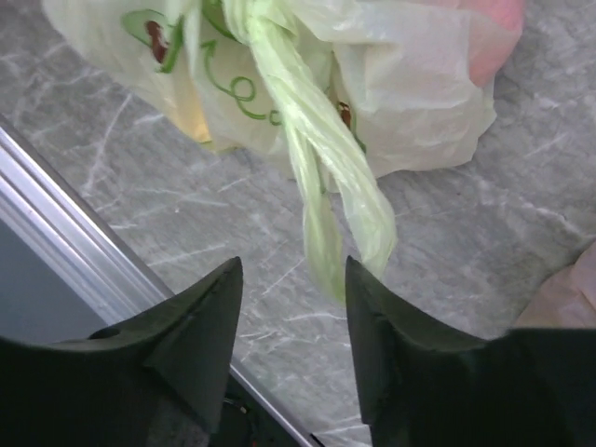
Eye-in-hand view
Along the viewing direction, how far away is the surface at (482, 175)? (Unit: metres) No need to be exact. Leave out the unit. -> 0.27
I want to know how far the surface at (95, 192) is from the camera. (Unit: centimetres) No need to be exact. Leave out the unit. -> 35
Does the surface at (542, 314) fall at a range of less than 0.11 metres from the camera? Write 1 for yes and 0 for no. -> 0
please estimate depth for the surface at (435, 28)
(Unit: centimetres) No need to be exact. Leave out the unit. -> 14
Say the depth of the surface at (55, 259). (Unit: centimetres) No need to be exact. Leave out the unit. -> 39
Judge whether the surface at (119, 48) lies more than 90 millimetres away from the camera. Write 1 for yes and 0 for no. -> 1
